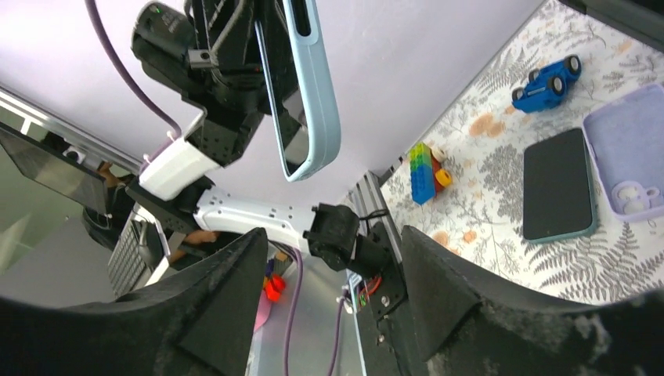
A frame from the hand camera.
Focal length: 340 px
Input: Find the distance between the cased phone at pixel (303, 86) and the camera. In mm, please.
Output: Approx. 119 millimeters.
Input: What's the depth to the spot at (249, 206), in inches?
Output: Approx. 21.1 inches.
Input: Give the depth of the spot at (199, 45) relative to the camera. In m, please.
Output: Approx. 0.239 meters.
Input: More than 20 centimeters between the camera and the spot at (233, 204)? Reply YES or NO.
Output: YES.
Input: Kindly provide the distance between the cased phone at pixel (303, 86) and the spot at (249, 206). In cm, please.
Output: Approx. 44.0 centimeters.
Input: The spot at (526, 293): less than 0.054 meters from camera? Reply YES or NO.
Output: NO.
